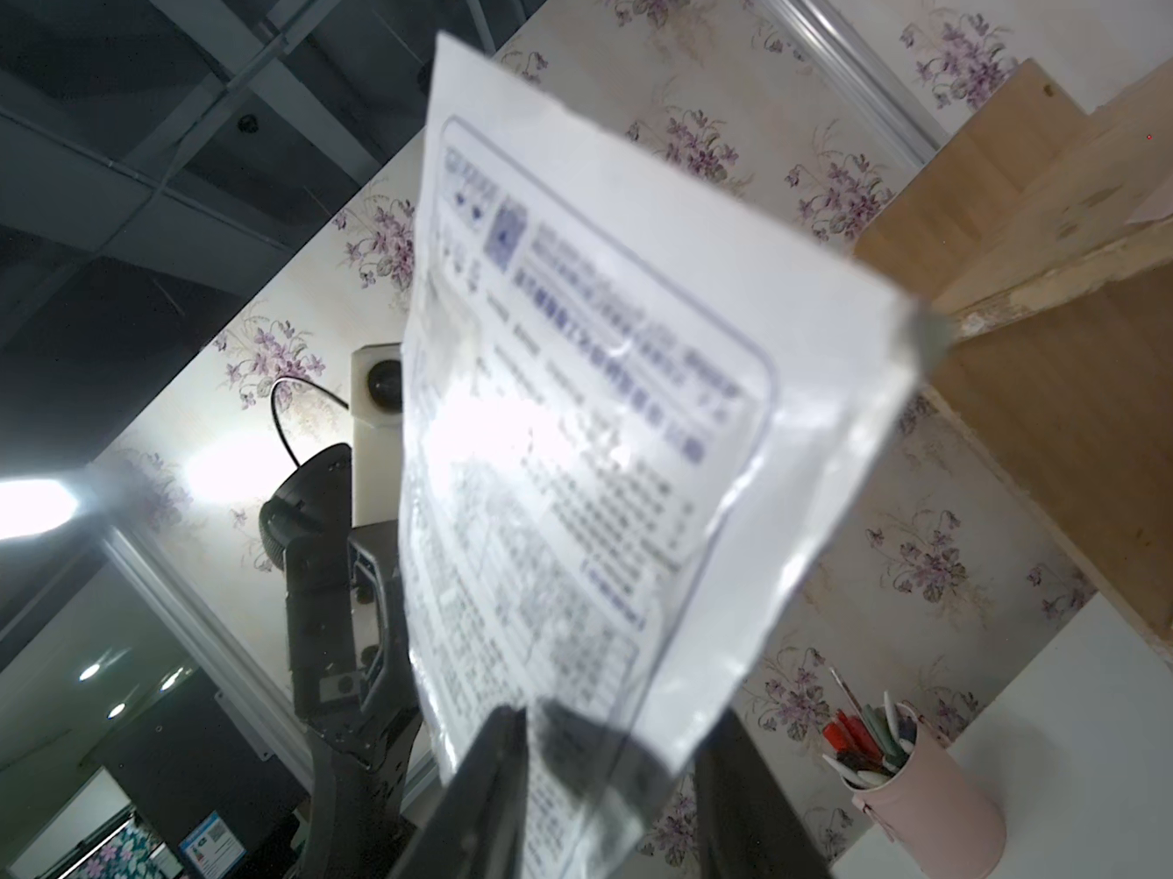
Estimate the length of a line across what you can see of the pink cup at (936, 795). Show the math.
Actual span ≈ 8.4 cm
Opposite edges: (894, 838), (961, 771)
Apparent span = √((961 - 894)² + (838 - 771)²) = 95 px
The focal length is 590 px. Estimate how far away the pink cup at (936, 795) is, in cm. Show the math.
Depth = focal length · actual span / apparent span = 590 · 8.4 / 95 = 52.2 cm
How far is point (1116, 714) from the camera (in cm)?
54.2
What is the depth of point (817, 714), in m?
0.73
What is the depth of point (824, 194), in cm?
73.8
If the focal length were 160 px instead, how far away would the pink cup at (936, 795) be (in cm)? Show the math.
Depth = focal length · actual span / apparent span = 160 · 8.4 / 95 = 14.1 cm
